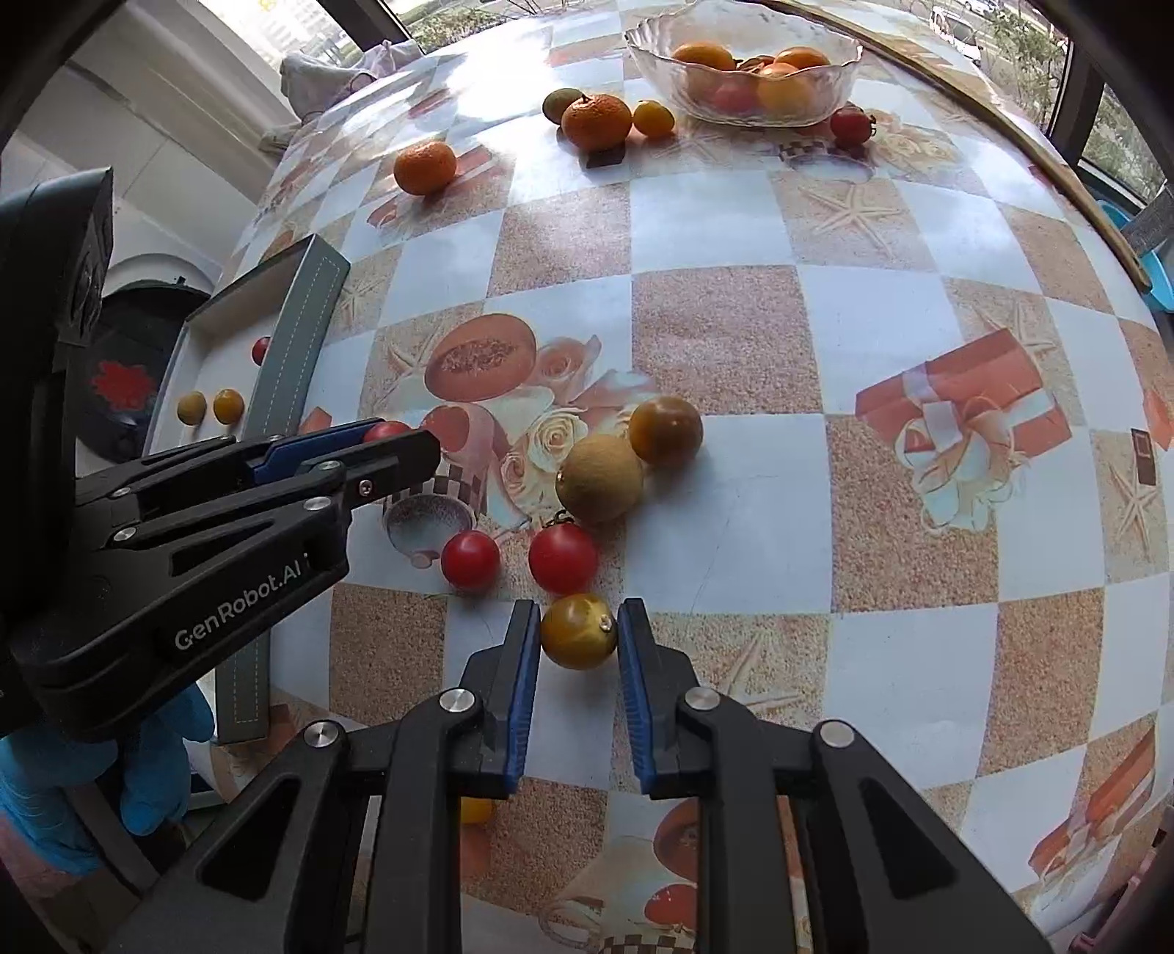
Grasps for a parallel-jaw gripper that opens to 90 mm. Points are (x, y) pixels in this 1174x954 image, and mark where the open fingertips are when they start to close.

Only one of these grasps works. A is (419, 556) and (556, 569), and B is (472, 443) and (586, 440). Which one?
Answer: A

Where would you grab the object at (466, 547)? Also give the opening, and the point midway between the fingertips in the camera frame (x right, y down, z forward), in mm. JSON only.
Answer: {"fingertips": [[474, 621], [490, 504]], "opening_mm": 41, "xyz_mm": [-33, 21, 154]}

